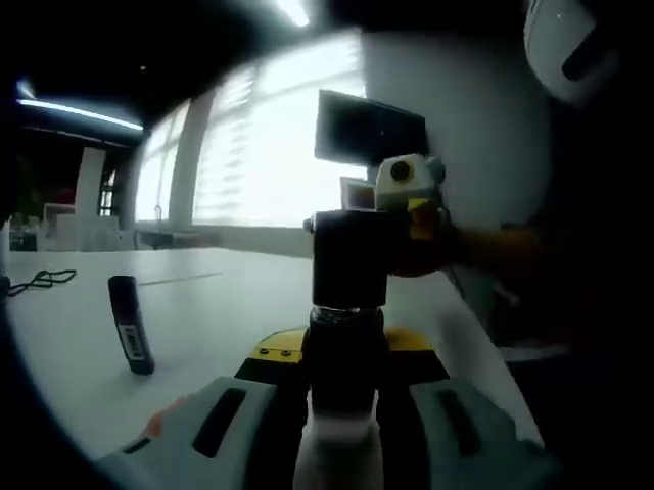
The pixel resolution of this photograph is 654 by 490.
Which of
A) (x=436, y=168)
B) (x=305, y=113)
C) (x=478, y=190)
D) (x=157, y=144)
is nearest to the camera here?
(x=436, y=168)

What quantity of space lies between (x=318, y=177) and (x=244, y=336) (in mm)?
1308

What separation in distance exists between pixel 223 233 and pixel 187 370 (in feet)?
6.09

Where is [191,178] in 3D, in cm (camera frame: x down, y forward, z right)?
(-66.6, 199.6, -159.5)

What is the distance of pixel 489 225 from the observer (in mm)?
985

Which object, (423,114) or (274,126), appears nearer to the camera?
(423,114)

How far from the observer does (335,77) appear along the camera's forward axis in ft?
4.52

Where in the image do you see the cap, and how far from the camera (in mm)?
(349,257), 95 mm

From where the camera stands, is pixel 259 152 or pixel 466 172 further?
pixel 259 152

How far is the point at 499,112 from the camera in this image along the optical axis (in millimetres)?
901

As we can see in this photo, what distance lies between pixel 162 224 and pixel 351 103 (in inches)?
109.85

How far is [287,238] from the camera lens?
1.53 meters

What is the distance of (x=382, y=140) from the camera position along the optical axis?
965 mm

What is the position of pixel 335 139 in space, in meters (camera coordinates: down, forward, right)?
(-0.437, 0.901, 0.007)

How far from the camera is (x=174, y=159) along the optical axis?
85.88 inches

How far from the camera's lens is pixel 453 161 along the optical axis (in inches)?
41.87

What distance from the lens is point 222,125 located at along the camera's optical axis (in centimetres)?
183.1

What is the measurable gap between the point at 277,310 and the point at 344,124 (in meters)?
0.87

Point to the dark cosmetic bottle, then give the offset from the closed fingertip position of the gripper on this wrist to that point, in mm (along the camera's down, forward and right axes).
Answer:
(344,357), offset (6, -34, 8)
